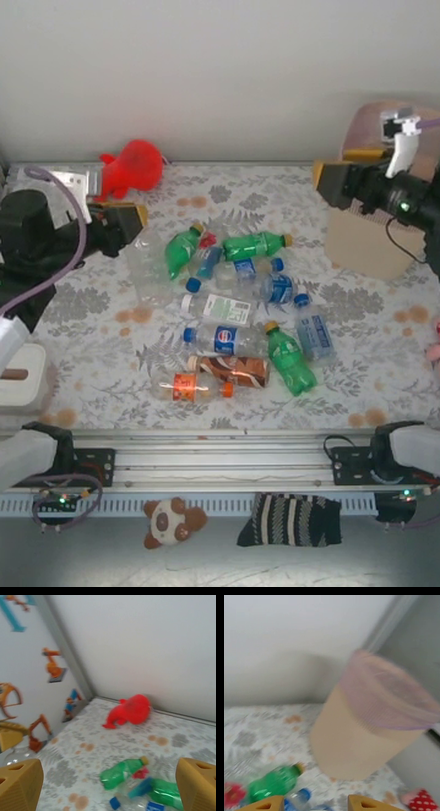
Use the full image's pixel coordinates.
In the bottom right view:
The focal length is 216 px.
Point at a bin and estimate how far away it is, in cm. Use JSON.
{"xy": [369, 731], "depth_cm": 49.5}
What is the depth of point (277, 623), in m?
0.579
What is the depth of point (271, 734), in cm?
63.1
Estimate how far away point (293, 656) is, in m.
0.701
